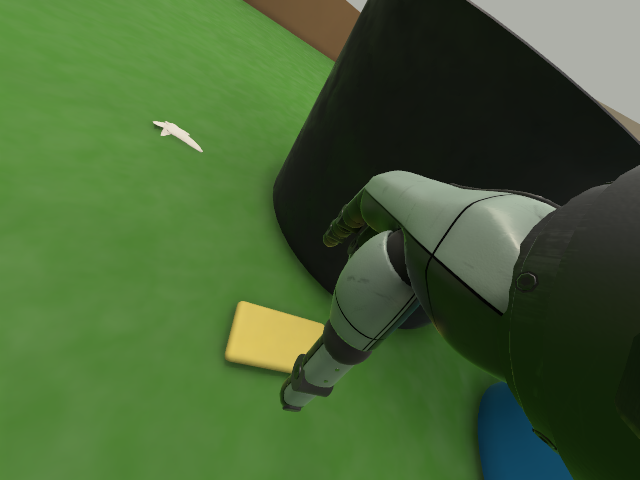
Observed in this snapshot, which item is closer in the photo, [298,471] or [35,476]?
[35,476]

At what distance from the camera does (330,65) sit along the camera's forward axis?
1.770 metres

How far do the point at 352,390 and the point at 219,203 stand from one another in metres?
0.372

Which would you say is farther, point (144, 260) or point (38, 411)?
point (144, 260)

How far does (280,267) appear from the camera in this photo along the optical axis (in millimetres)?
449

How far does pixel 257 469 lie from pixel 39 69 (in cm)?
67.9

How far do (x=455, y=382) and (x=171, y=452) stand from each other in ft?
1.586

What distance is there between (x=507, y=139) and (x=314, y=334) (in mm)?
331

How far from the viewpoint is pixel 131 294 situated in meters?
0.305

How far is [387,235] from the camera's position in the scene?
0.093m

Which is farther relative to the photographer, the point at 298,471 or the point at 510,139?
the point at 298,471

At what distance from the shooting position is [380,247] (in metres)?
0.090

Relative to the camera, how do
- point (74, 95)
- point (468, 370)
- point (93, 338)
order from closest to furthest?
point (93, 338)
point (74, 95)
point (468, 370)

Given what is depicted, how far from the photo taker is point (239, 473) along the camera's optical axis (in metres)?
0.259

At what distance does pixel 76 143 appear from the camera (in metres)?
0.388

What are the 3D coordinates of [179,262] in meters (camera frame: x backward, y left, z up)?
(-0.359, 0.193, -0.031)

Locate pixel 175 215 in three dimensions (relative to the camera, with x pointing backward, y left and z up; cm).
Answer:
(-40.2, 22.2, 3.8)

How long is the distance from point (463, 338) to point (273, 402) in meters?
0.317

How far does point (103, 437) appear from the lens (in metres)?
0.226

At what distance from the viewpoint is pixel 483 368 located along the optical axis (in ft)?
0.201

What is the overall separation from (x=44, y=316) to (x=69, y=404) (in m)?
0.089

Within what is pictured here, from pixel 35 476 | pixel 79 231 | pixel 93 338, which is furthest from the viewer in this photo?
pixel 79 231

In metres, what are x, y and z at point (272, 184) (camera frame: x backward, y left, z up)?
(-0.584, 0.106, 0.124)
